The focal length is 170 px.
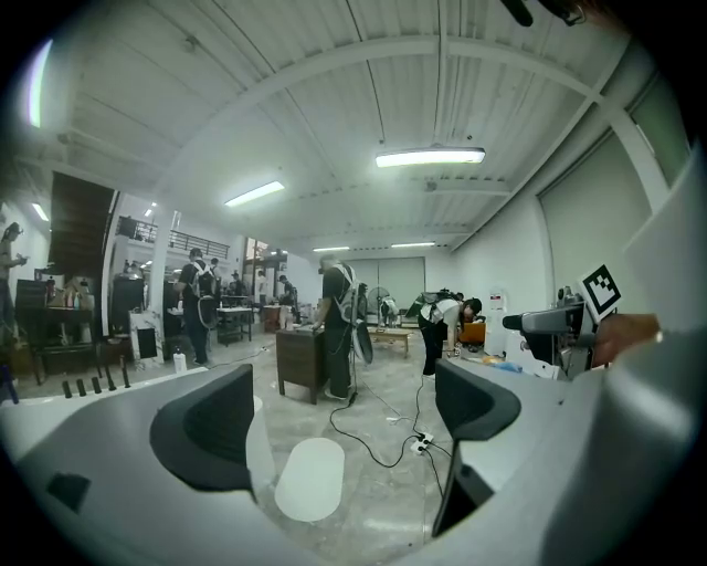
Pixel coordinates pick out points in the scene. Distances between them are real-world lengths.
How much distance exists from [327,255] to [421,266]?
3.521 m

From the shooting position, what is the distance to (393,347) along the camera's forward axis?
337.1 cm

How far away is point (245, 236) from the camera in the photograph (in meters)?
3.580

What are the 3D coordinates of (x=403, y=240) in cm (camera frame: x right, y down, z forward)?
(146.0, -116.9, 429.1)

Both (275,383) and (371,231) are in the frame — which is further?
(371,231)

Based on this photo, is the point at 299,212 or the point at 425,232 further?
the point at 425,232

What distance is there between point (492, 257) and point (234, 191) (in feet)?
16.536

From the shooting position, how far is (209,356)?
7.307 ft

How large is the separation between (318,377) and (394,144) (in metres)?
2.656

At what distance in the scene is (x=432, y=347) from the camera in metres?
1.937

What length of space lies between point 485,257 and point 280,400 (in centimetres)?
448.0

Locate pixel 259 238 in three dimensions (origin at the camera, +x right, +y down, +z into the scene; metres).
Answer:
(-2.336, -1.177, 3.920)

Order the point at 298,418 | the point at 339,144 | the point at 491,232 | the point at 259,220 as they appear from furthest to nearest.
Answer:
the point at 259,220
the point at 491,232
the point at 339,144
the point at 298,418

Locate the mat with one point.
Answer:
(310, 478)

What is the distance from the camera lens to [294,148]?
1596mm

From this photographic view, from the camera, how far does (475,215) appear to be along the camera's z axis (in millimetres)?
2950

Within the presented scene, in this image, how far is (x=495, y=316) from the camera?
2416 millimetres

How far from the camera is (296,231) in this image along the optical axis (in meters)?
4.239
